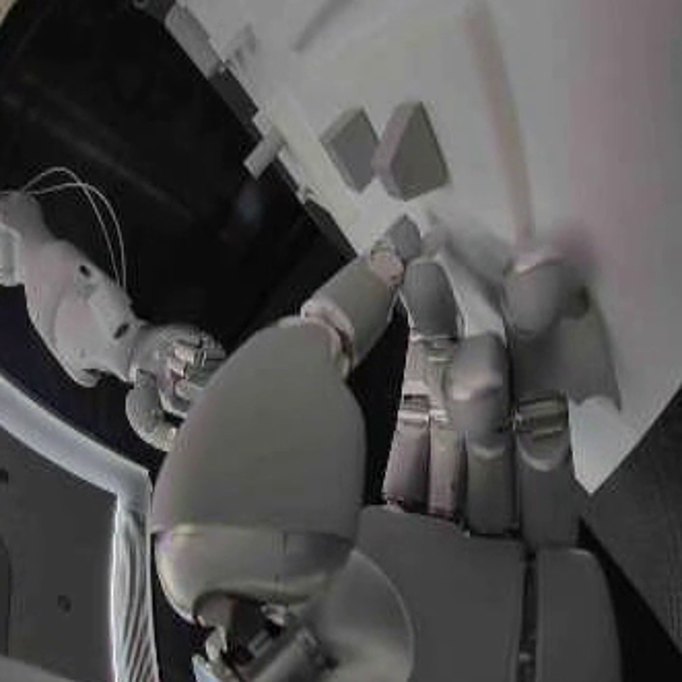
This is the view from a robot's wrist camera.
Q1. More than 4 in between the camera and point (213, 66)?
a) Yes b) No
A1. a

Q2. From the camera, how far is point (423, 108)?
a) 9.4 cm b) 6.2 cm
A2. b

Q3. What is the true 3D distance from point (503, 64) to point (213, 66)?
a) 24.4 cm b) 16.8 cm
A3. a

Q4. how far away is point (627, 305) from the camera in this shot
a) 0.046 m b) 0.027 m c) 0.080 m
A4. a

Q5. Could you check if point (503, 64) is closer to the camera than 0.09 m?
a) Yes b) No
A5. a

